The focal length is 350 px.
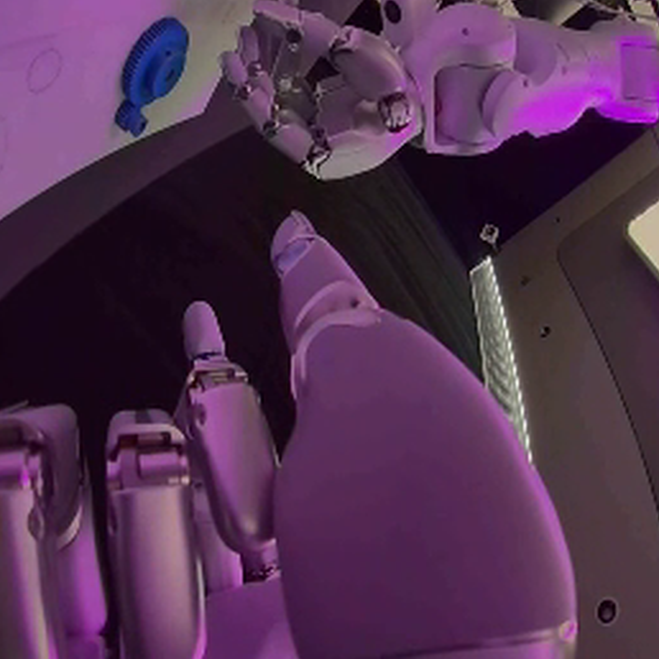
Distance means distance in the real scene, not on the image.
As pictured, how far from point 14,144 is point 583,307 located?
2.730 metres

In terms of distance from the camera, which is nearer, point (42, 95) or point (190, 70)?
point (42, 95)

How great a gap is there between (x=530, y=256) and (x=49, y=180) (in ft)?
10.423

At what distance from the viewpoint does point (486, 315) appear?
2758mm

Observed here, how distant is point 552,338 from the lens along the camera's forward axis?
212.7 cm

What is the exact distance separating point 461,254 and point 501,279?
0.457 metres

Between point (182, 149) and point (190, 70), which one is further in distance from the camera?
point (182, 149)

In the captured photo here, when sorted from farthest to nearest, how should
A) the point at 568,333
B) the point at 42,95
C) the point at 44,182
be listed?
the point at 568,333 > the point at 44,182 > the point at 42,95

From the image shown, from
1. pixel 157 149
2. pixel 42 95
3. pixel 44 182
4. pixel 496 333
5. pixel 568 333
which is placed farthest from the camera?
pixel 496 333

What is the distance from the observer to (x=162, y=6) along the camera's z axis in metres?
0.183

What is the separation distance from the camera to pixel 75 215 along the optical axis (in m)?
0.281

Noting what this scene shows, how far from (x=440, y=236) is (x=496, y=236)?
0.711 meters

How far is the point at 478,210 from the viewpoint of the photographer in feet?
9.547

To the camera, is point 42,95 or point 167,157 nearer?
point 42,95

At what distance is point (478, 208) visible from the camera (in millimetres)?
2896

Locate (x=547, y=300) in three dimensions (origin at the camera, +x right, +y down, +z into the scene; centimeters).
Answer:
(163.7, -20.8, 232.2)

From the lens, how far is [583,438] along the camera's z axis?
63.94 inches

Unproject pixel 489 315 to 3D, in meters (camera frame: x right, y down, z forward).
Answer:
(1.334, -0.113, 2.737)

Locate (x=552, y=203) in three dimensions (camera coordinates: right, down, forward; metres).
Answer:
(2.081, -0.977, 2.808)

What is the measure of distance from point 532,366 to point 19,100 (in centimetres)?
256.1

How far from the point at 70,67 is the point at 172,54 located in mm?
81

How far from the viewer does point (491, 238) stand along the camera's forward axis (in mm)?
3030

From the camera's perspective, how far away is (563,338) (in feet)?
6.774
